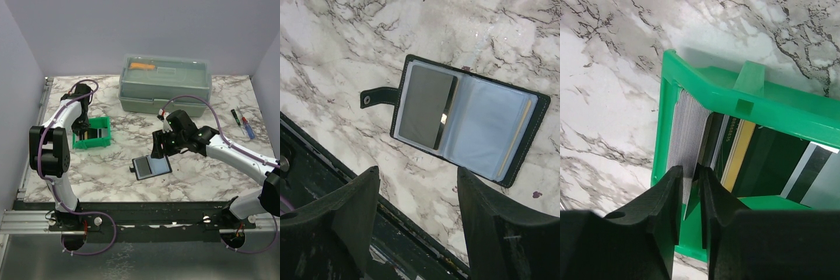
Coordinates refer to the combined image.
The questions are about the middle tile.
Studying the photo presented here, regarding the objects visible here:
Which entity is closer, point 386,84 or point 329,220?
point 329,220

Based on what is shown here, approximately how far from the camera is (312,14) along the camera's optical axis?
30.7 centimetres

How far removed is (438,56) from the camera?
24.8 centimetres

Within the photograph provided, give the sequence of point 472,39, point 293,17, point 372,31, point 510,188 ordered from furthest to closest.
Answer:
point 293,17 > point 372,31 > point 510,188 > point 472,39

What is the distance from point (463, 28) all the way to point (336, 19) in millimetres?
168

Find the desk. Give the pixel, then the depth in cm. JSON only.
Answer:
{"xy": [308, 70], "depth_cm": 33.6}

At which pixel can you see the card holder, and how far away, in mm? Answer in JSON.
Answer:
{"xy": [489, 128], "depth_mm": 231}

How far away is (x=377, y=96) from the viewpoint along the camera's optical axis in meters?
0.268

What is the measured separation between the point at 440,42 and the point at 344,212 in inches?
8.25

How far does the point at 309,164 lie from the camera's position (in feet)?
1.275

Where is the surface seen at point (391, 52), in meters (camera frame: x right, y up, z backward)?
(-0.034, 0.103, -0.271)

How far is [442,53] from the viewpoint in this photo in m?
0.245

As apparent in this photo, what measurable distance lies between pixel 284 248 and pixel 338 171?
33.2 cm

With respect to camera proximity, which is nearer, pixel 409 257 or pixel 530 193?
pixel 530 193

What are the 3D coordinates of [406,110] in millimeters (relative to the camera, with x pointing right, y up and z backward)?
(-16, 35, -270)

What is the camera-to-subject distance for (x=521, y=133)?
0.221m

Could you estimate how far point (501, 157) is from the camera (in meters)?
0.233

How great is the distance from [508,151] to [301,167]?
0.339m

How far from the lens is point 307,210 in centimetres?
8.0
